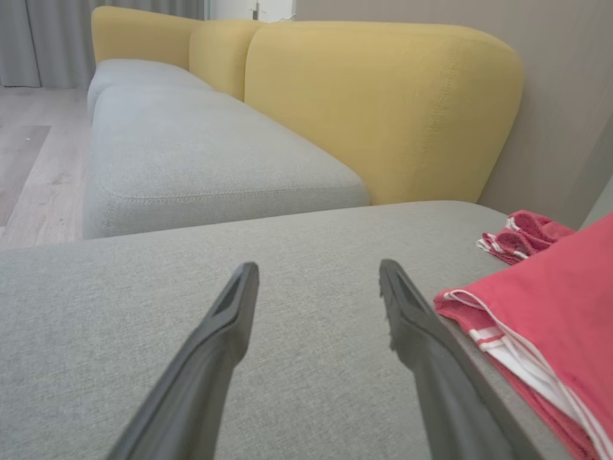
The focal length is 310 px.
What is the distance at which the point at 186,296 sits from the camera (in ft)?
0.81

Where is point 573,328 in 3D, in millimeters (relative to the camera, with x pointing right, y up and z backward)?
(209, -77, -228)

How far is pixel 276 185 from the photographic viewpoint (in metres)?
0.61

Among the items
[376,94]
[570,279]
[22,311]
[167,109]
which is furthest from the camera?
[167,109]

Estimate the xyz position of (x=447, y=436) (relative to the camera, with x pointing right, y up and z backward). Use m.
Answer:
(0.028, -0.041, -0.059)

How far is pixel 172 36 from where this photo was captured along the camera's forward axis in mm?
2317

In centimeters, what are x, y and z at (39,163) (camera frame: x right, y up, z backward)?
(-117.1, 29.4, -137.6)

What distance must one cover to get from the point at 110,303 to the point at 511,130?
0.92m

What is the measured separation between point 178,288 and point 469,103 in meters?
0.66

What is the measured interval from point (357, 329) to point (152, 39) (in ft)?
9.06

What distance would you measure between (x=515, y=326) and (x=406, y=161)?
0.53m

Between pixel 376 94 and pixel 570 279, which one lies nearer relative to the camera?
pixel 570 279

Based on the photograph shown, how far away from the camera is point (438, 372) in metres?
0.07

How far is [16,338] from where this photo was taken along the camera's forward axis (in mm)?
195

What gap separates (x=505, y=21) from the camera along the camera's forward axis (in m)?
0.77

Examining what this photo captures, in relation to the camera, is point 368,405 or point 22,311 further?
point 22,311

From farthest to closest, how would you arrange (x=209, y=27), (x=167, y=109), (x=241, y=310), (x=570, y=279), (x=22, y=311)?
(x=209, y=27), (x=167, y=109), (x=570, y=279), (x=22, y=311), (x=241, y=310)

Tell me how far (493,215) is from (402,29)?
19.23 inches

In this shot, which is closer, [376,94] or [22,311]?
[22,311]

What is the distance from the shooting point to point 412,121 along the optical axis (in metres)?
0.67

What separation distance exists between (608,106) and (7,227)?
5.218 ft

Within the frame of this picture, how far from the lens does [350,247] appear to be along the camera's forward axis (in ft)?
1.16

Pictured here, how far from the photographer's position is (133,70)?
1.72 metres
